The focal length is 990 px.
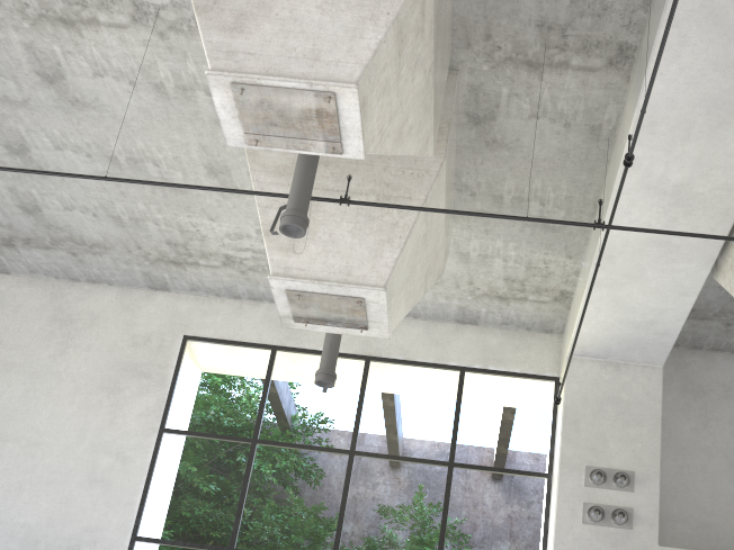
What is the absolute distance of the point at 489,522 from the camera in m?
32.5

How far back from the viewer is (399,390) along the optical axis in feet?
98.1

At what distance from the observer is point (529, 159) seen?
11765 mm

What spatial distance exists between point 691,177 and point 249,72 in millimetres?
5433

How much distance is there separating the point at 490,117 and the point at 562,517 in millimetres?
5560

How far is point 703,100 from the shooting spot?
9355 mm

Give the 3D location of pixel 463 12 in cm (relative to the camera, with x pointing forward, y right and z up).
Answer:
(996, 96, 257)

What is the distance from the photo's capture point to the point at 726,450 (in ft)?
46.9

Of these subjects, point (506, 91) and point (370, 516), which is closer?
point (506, 91)

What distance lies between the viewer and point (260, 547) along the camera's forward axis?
85.9ft

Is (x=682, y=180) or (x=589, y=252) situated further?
(x=589, y=252)

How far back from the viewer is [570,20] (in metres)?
9.81

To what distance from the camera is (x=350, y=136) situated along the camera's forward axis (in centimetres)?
726

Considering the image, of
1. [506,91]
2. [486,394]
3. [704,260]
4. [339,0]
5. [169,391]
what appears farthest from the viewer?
[486,394]

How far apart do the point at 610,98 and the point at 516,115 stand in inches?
42.0

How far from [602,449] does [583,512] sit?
98 centimetres

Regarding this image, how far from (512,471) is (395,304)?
5.32 meters

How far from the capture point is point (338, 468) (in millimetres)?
32727

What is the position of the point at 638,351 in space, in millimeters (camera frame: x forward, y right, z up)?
(13903, 3885, -1090)

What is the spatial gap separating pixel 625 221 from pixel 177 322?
7.73 meters

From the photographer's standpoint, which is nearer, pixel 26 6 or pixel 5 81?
pixel 26 6

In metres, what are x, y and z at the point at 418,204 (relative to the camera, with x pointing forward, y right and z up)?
(9.84, 0.51, 0.69)

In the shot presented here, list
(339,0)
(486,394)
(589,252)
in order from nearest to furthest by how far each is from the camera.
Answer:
(339,0) → (589,252) → (486,394)
